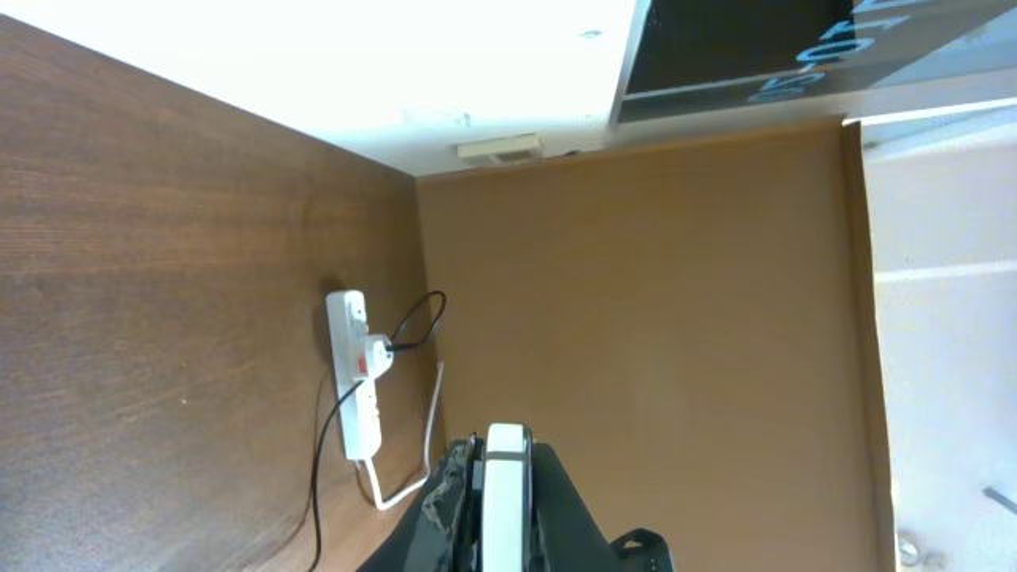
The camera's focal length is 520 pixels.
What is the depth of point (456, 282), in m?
1.01
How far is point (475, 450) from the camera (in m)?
0.09
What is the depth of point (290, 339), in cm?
53.4
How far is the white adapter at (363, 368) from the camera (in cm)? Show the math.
Actual size ≈ 20.4 cm
Endpoints: (355, 291), (373, 453)
Size in the image = sqrt((373 - 355)^2 + (453 - 291)^2) = 163 px
Depth = focal length * actual size / size in the image = 520 * 20.4 / 163 = 65.1 cm
